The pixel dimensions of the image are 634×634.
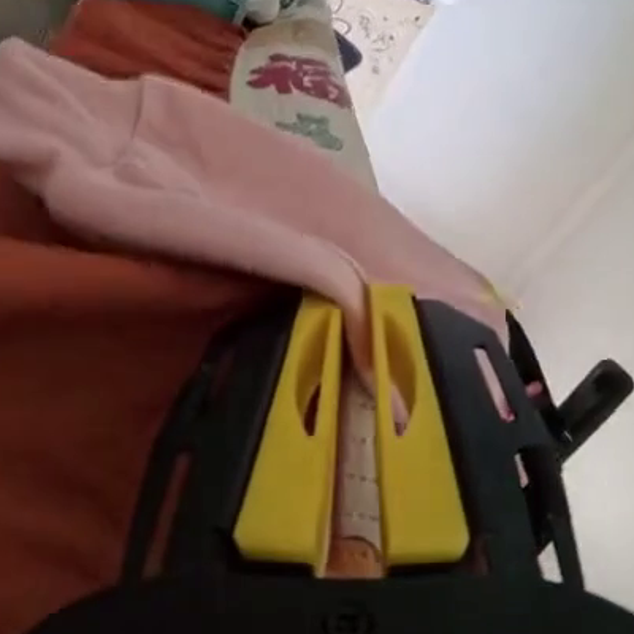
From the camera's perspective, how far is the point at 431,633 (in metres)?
0.047

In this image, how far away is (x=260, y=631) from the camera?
0.160 feet

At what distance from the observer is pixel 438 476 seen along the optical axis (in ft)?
0.238

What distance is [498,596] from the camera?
0.049 m
